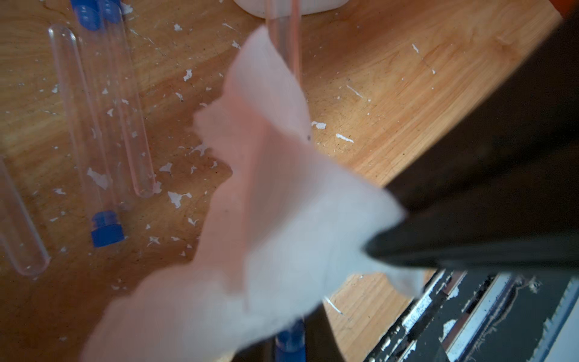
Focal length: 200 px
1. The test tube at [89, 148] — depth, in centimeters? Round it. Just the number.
15
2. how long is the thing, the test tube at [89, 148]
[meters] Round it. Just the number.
0.17
